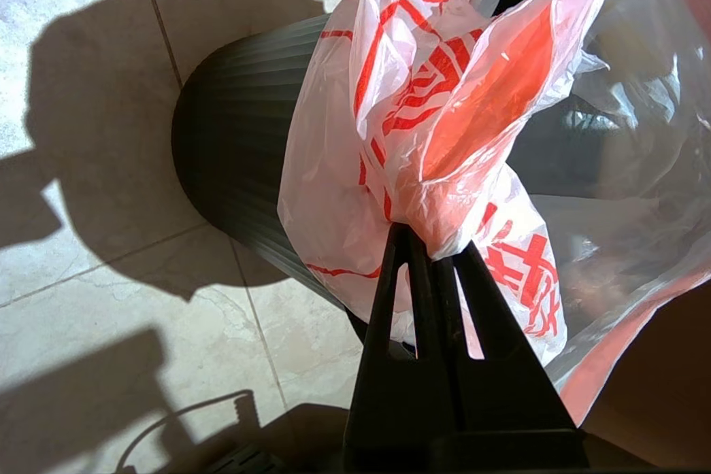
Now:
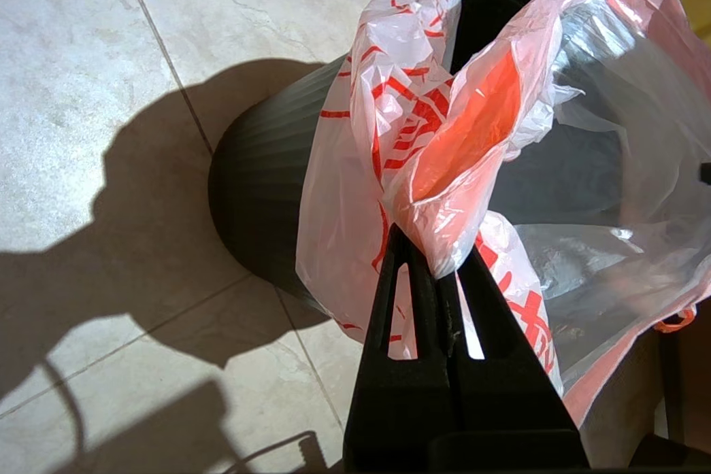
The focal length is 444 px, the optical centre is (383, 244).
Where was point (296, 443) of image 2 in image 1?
[232, 400]
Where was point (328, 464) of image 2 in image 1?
[262, 424]
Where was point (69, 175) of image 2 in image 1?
[8, 81]
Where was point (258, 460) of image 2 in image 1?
[192, 414]
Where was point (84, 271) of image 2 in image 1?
[17, 195]
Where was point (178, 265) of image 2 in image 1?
[129, 203]
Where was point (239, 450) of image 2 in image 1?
[173, 403]
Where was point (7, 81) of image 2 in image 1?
out of view
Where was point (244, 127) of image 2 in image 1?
[224, 64]
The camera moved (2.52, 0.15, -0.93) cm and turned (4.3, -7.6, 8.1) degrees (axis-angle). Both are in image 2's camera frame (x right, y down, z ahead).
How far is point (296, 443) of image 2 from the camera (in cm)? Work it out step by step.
Same point in image 1: (232, 400)
Lens distortion: small
Corrected for the turn = (232, 400) rotated by (-4.3, 7.6, -8.1) degrees = (317, 448)
Parallax in x = 317 - 296 = 21 px
Pixels from centre = 317 - 383 = -66 px
Depth = (focal length · move right - pixels from centre · move ahead) / parallax = (444 · 2.52 - (-66) · (-0.93)) / 21 = (1118.88 - 61.38) / 21 = 1057.5 / 21 = 50.4 cm
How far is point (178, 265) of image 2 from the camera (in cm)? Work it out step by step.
Same point in image 1: (129, 203)
Lens distortion: small
Corrected for the turn = (129, 203) rotated by (-4.3, 7.6, -8.1) degrees = (201, 268)
Parallax in x = 201 - 178 = 23 px
Pixels from centre = 201 - 383 = -182 px
Depth = (focal length · move right - pixels from centre · move ahead) / parallax = (444 · 2.52 - (-182) · (-0.93)) / 23 = (1118.88 - 169.26) / 23 = 949.62 / 23 = 41.3 cm
